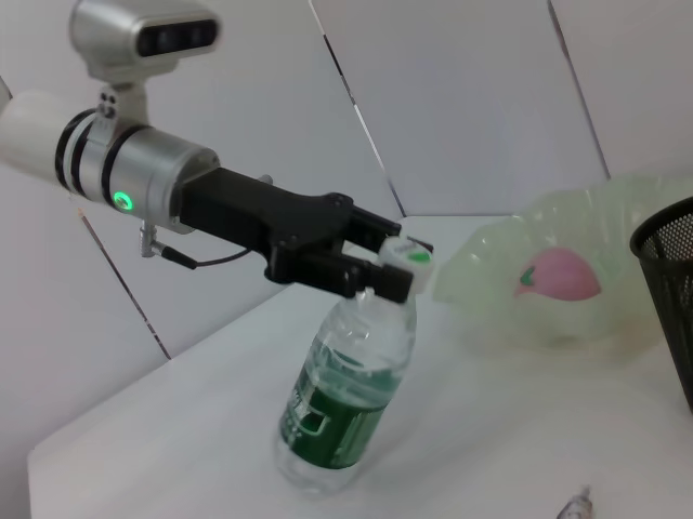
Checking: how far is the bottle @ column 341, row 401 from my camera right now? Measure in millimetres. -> 371 mm
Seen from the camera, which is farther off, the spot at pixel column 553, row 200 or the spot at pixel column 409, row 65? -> the spot at pixel column 409, row 65
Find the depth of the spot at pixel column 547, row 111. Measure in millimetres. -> 649 mm
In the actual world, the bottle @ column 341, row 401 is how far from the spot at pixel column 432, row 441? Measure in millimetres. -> 105 mm
